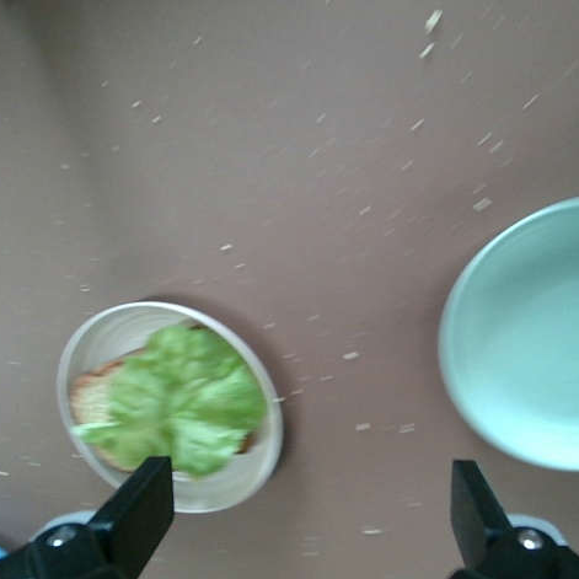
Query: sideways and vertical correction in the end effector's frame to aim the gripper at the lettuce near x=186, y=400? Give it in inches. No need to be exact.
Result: left by 5 in, down by 2 in
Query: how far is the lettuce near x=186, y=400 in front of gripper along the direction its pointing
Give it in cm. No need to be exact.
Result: 23 cm
